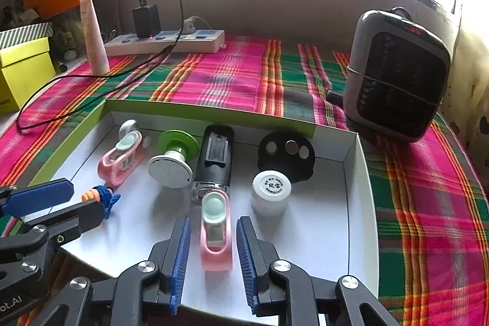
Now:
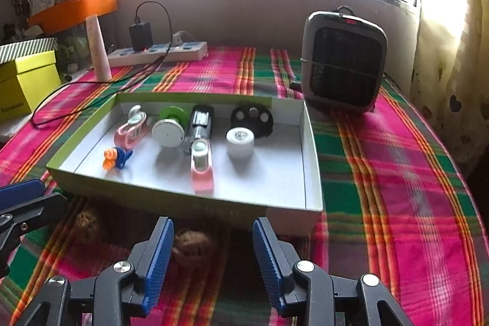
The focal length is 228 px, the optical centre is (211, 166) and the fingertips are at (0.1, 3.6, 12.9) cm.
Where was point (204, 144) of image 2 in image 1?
[220, 201]
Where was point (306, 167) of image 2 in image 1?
[355, 232]
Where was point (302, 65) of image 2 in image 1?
[349, 75]
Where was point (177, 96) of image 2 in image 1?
[185, 109]
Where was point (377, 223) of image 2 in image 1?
[417, 305]
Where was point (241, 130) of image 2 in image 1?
[274, 176]
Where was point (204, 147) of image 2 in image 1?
[220, 207]
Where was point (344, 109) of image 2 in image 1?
[392, 137]
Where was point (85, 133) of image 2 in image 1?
[68, 151]
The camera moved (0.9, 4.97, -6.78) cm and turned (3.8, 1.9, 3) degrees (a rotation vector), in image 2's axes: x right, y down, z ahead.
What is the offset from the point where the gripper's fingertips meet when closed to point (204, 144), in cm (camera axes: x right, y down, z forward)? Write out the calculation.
In image 1: (220, 201)
Lens distortion: small
Corrected for the turn = (220, 201) rotated by (-3.8, -1.9, -3) degrees = (215, 216)
Disparity in y = 216 − 144 = 72 px
Pixels from centre = 216 − 166 = 50 px
Depth = (focal length × move down − pixels from centre × move ahead) ÷ disparity = (228 × 4.97 − 50 × (-6.78)) ÷ 72 = (1133.16 − (-339)) ÷ 72 = 1472.16 ÷ 72 = 20.4 cm
Right of the camera = (x − centre x) × depth ÷ focal length = (204 − 211) × 20.4 ÷ 228 = -0.6 cm
Down from the camera = (y − centre y) × depth ÷ focal length = (144 − 166) × 20.4 ÷ 228 = -2.0 cm
From the fingertips = (right, down, depth) − fingertips = (-0.6, -2.0, 20.4) − (0.1, 3.6, 12.9) = (-0.7, -5.6, 7.5) cm
Between the fingers? no
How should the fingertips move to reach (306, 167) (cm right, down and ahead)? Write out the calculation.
In image 1: (355, 232)
Lens distortion: too large to triangulate
Estimated depth ≈ 19.4 cm
Right of the camera ≈ 8.7 cm
Down from the camera ≈ 0.1 cm
From the fingertips = (right, down, depth) − fingertips = (8.7, 0.1, 19.4) − (0.1, 3.6, 12.9) = (8.6, -3.5, 6.5) cm
Between the fingers? no
